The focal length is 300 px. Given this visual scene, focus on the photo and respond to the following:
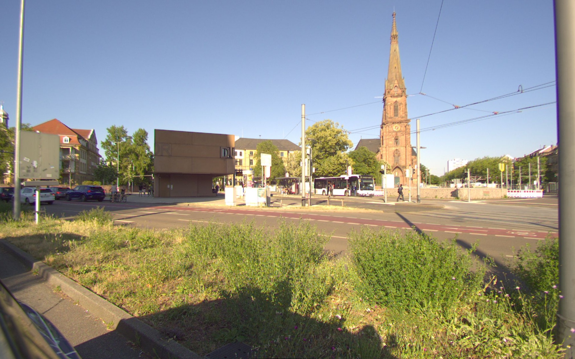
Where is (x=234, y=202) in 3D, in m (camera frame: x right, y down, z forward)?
(-3.61, 1.77, 22.15)

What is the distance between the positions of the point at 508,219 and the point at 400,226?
653cm

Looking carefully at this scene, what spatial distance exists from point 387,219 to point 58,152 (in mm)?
13584

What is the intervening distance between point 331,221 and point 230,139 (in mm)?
26043

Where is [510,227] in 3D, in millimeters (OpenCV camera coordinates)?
(8468, 1787, 11137)

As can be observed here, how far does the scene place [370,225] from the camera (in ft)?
38.0

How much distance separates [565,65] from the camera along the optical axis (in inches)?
95.0

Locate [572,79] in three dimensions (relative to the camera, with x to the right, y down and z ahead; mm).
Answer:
(2342, -782, 2422)

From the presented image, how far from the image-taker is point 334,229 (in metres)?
10.4

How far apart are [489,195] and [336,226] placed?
3514 cm

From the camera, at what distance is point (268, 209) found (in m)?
18.0

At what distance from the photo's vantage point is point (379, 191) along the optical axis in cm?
5071

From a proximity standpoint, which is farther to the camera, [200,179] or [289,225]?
[200,179]

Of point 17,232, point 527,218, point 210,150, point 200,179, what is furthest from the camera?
point 200,179

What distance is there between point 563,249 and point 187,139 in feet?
109

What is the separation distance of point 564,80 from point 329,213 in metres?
13.9

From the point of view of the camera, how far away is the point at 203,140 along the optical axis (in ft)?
116

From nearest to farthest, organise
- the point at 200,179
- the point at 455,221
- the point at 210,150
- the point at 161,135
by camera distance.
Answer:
the point at 455,221 → the point at 161,135 → the point at 210,150 → the point at 200,179

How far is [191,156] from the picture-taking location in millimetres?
34632

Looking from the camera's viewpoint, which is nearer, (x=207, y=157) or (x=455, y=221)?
(x=455, y=221)

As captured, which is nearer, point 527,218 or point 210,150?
point 527,218

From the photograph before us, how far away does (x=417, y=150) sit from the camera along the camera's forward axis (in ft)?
85.2

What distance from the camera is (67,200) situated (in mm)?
30157
